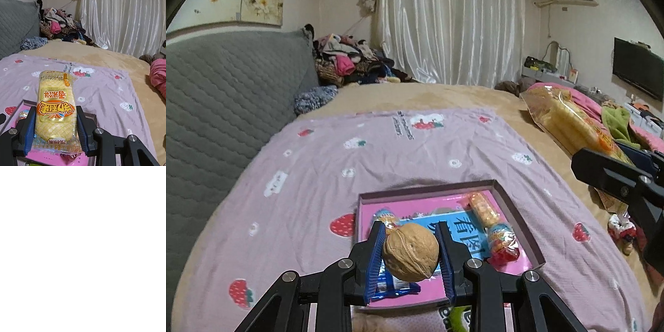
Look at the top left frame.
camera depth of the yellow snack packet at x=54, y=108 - 10.5 cm
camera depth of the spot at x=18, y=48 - 103.4 cm
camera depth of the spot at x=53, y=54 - 101.9 cm
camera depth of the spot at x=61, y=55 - 103.8 cm
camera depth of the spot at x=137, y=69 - 107.4 cm
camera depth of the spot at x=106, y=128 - 41.4 cm
